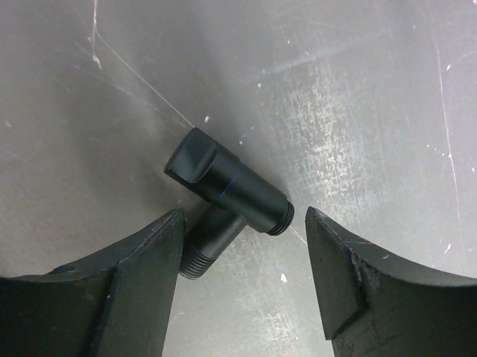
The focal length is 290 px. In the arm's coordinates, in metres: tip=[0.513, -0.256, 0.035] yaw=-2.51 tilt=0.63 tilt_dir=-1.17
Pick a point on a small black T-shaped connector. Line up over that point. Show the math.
Small black T-shaped connector: at (244, 200)
Where the gripper would land: (244, 216)
Gap right in the image: about -0.001 m
Gap up in the image: about 0.013 m
Image right, in the arm's axes = (cos(yaw), sin(yaw)) = (cos(-2.51), sin(-2.51)) = (-0.807, -0.590)
Image up, in the arm's axes = (-sin(yaw), cos(yaw)) = (0.590, -0.807)
Move = gap right * image right + gap up * image up = -0.001 * (-0.807, -0.590) + 0.013 * (0.590, -0.807) = (0.008, -0.010) m
Goal = tip + move = (0.513, -0.256) + (0.008, -0.010) = (0.521, -0.266) m
Distance to move = sqrt(0.008^2 + (-0.010)^2) = 0.013 m
Lined up before the move (within 0.02 m)? 0.013 < 0.02, so yes
